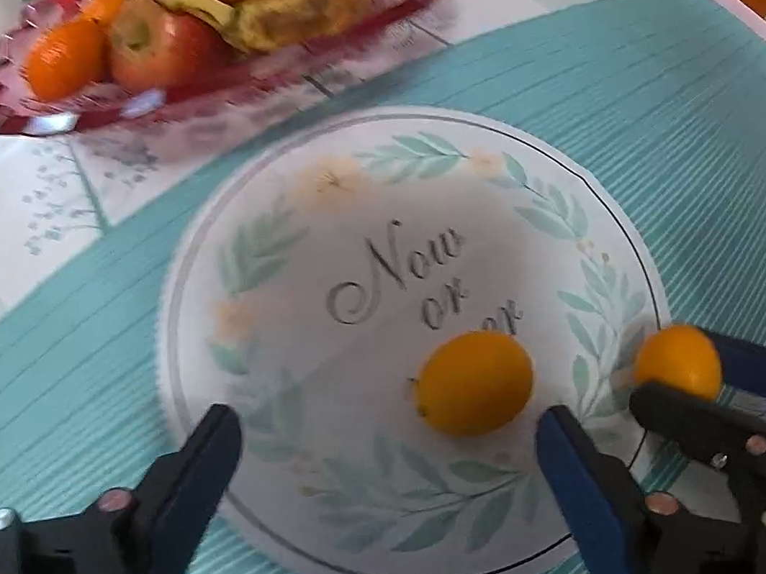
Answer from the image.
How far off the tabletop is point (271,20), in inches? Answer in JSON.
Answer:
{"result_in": 1.9}
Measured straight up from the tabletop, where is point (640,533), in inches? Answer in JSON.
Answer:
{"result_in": 2.9}
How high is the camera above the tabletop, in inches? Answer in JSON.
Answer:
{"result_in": 5.8}
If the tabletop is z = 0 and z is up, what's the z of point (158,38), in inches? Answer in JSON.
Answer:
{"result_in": 2.1}
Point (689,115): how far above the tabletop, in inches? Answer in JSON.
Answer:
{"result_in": 0.0}
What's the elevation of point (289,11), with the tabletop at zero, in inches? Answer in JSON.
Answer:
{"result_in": 1.9}
